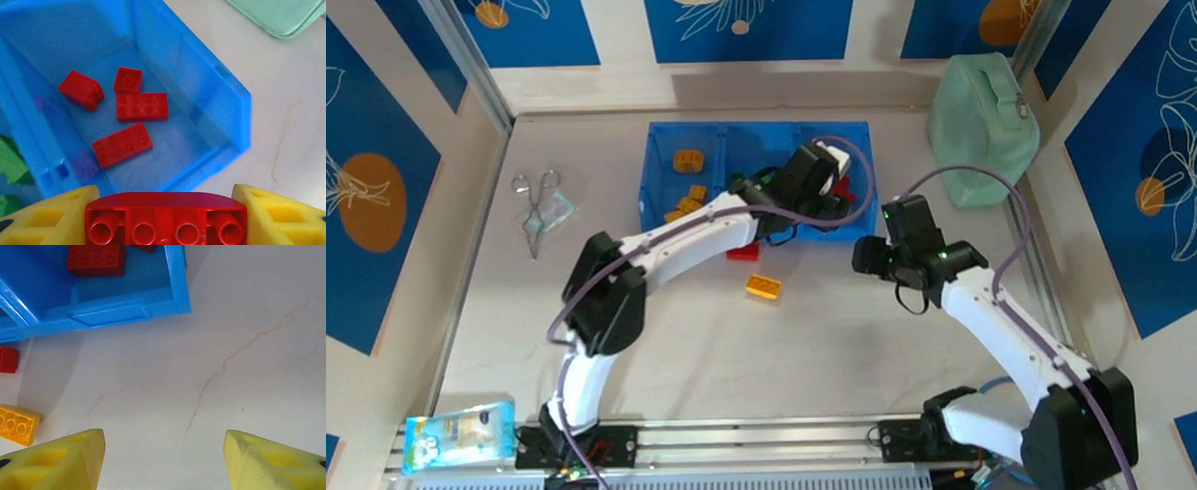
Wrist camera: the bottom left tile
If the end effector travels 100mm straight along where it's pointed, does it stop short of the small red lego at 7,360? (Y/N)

Y

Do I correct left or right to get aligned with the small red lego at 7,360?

Left

